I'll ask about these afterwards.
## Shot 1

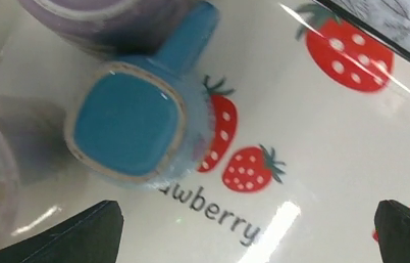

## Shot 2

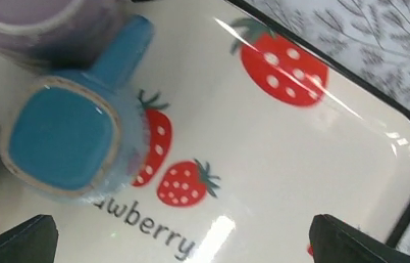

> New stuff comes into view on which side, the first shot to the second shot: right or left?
right
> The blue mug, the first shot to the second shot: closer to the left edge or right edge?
left edge
